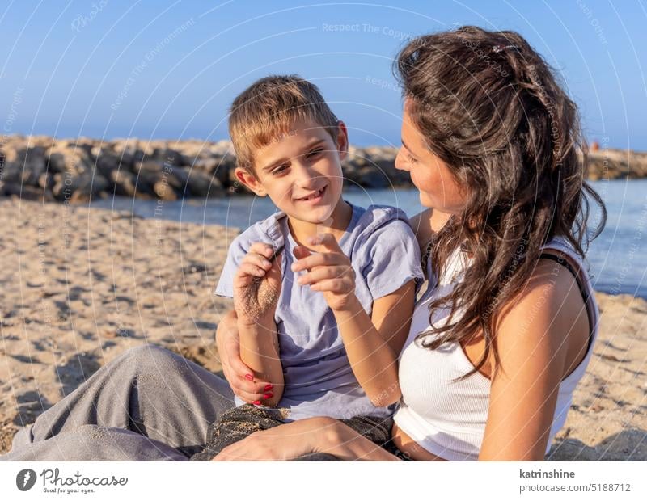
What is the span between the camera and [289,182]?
2.44 metres

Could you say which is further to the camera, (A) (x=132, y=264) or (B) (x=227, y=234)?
(B) (x=227, y=234)

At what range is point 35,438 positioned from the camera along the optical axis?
267 cm

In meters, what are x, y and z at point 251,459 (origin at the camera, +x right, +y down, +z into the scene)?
(-0.20, 0.58, 2.09)

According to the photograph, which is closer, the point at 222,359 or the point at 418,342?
the point at 418,342

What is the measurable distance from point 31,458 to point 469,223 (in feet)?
5.01

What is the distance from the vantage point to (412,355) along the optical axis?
7.20 ft

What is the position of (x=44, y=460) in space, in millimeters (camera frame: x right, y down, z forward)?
(-857, 646, 2316)

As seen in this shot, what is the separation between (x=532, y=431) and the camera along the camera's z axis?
1803mm

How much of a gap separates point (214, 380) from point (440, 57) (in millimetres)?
1413

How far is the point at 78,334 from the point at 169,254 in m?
2.95

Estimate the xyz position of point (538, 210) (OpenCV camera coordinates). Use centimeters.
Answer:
(57, -11, 199)

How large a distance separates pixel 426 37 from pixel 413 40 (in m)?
0.05

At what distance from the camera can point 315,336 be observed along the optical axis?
8.18ft

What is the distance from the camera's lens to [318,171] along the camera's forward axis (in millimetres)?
2439

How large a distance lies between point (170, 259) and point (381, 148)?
1489 centimetres

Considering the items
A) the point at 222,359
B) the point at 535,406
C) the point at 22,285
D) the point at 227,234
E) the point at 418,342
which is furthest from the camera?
the point at 227,234

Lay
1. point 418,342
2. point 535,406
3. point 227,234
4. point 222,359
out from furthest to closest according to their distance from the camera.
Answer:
point 227,234 → point 222,359 → point 418,342 → point 535,406

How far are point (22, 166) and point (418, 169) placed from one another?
1284 cm

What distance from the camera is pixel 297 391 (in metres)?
2.52

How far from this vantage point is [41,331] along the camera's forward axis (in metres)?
4.86

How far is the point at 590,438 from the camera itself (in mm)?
3553
